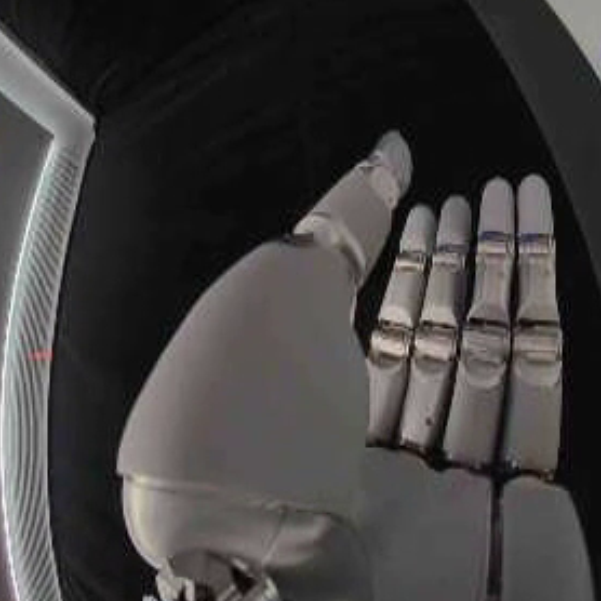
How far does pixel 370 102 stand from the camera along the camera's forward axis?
0.602m

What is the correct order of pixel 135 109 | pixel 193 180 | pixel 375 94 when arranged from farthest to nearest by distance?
pixel 135 109
pixel 193 180
pixel 375 94

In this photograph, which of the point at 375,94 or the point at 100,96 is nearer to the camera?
the point at 375,94

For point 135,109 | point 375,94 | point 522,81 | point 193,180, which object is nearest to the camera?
point 522,81

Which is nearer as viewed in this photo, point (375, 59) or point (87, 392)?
point (375, 59)

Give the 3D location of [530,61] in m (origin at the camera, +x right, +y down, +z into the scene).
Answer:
(0.183, -0.155, 0.157)

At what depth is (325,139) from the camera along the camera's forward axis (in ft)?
2.121

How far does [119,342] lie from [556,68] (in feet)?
3.837

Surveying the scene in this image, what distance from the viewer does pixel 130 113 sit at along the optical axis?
1.347 m

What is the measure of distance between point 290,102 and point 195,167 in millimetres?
363

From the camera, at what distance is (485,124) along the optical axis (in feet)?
1.505

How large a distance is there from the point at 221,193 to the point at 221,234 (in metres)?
0.107

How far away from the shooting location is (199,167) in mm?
875

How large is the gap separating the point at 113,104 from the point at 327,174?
6.016 feet

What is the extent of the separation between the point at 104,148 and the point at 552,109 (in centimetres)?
198.8

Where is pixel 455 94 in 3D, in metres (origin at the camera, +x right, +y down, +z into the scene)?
(0.321, -0.350, 0.501)

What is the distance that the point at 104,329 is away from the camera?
100.5 centimetres

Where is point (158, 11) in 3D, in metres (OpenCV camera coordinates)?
(-0.735, -1.113, 1.086)

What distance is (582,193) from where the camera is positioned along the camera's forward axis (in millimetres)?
142

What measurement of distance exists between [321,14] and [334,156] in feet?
1.580

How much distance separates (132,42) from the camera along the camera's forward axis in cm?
122.4

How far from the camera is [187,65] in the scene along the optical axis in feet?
3.671
